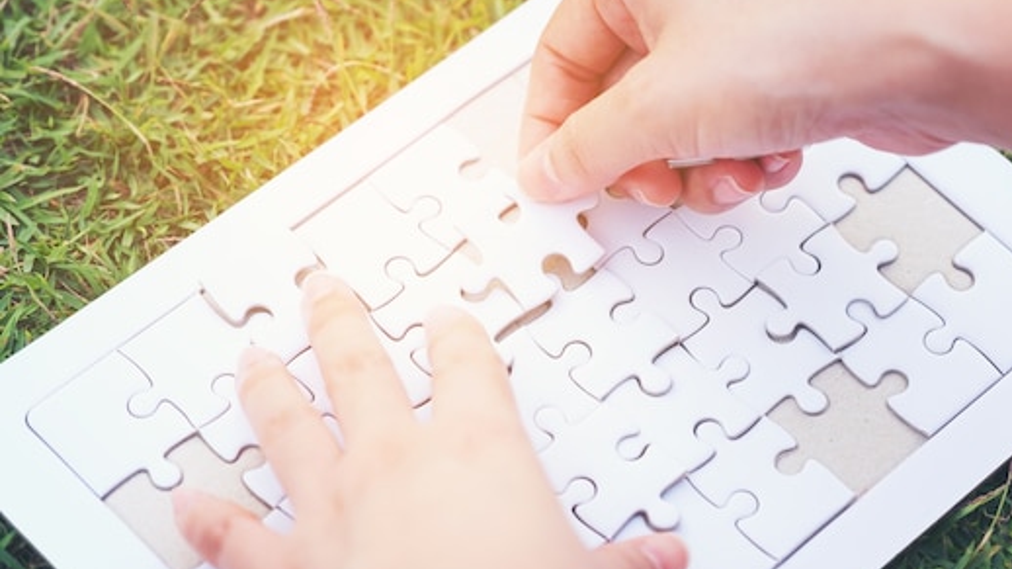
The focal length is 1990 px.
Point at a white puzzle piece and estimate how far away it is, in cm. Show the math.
Location: (917, 364)
Edge pixels: (850, 313), (971, 401)
Span in pixels = √((971 - 850)² + (401 - 313)²) = 150 px
Actual span ≈ 3.2 cm
Depth = focal length · actual span / span in pixels = 1990 · 3.2 / 150 = 42.5 cm
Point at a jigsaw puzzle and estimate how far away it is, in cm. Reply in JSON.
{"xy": [598, 356], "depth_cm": 42.3}
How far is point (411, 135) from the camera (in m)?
0.447
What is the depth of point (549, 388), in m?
0.419
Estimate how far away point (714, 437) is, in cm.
41.8
